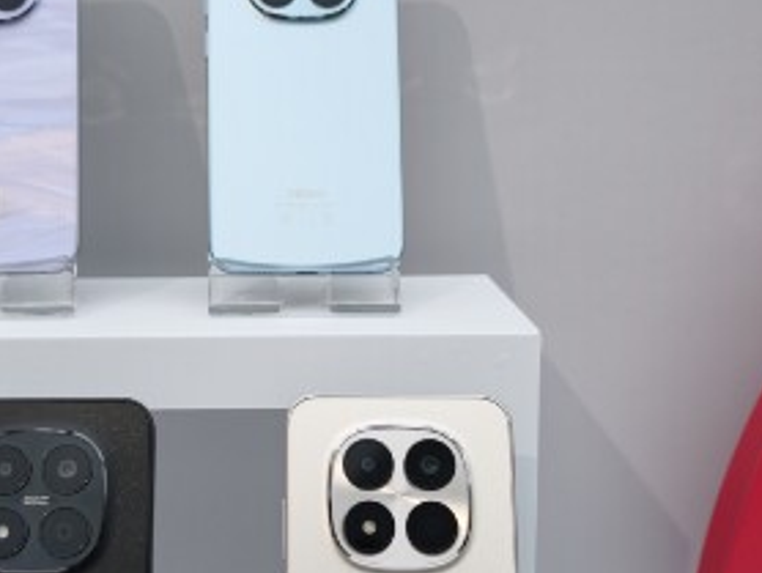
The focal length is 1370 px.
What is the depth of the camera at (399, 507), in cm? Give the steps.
Edges: (399, 424), (399, 572)
True size ≈ 5.0 cm
Size in pixels = 572 − 424 = 148 px
Depth = focal length × true size / size in pixels = 1370 × 5.0 / 148 = 46.3 cm
